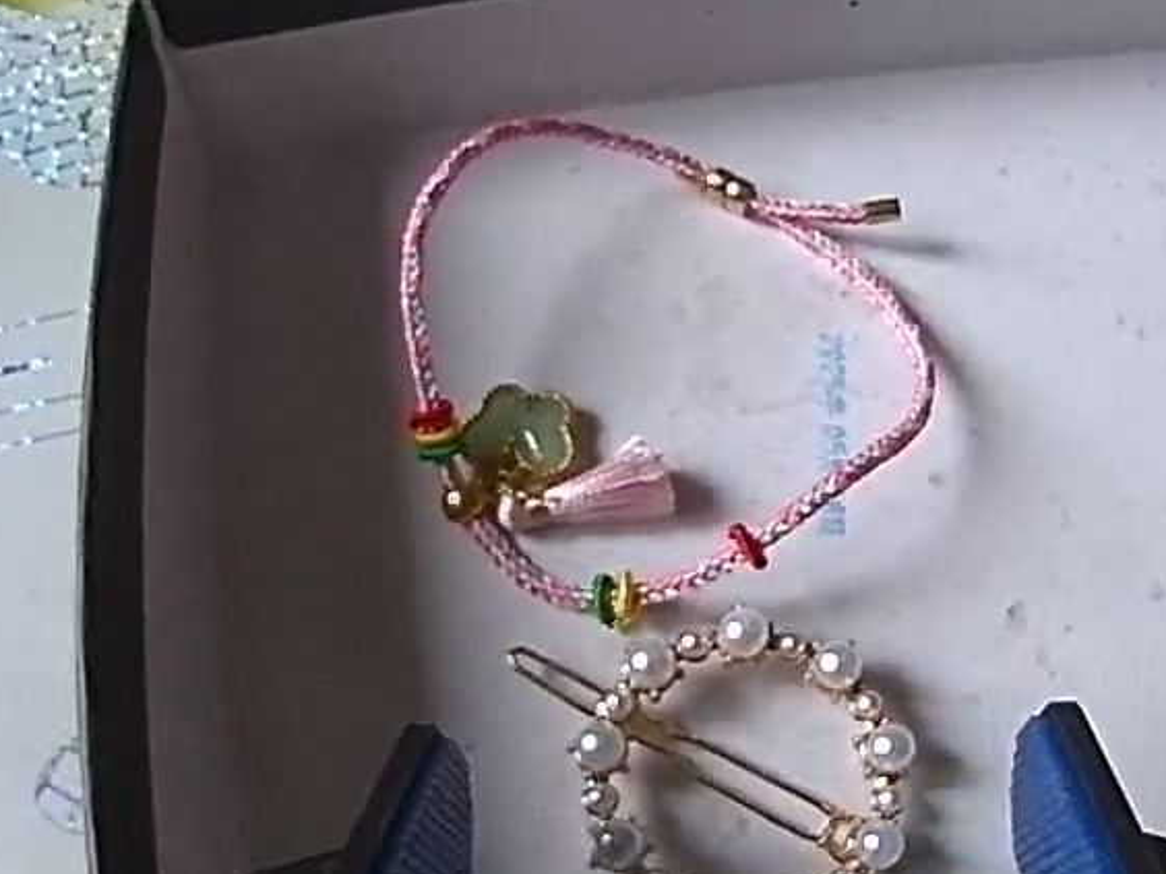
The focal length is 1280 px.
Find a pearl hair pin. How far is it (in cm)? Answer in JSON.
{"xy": [854, 844], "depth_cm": 14.5}
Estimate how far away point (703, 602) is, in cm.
16.1
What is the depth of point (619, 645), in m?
0.157
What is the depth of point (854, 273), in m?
0.186
